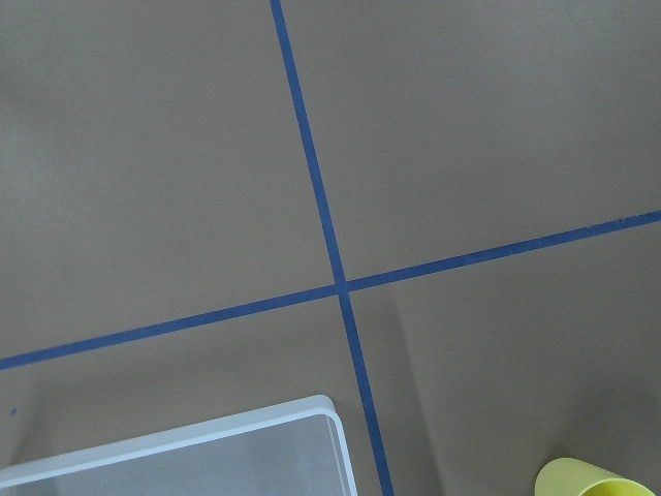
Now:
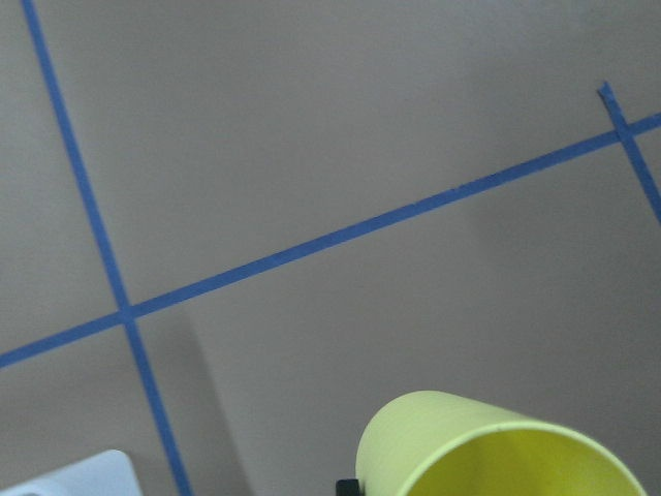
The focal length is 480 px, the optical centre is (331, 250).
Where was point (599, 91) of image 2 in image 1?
out of view
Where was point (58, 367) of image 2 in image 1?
[280, 323]
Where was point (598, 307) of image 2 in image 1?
out of view
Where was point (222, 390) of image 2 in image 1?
[414, 358]
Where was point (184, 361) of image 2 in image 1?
[385, 331]
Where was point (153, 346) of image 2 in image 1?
[361, 316]
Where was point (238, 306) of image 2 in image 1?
[433, 294]
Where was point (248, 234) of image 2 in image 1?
[448, 237]
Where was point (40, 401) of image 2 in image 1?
[262, 348]
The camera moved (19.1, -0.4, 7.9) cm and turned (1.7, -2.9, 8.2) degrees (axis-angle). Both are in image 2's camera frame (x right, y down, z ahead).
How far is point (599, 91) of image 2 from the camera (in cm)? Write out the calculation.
In image 1: out of view, so can't triangulate
Depth: about 35.9 cm
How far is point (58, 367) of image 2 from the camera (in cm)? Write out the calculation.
In image 1: (280, 323)
Lens distortion: small
Corrected for the turn = (280, 323) rotated by (-1.7, 2.9, -8.2) degrees = (316, 342)
Disparity in x = 316 - 58 = 258 px
Pixels from centre = 316 - 331 = -15 px
Depth = (focal length * move right - pixels from centre * move ahead) / disparity = (480 * 19.1 - (-15) * 7.9) / 258 = (9168 - (-118.5)) / 258 = 9286.5 / 258 = 36.0 cm
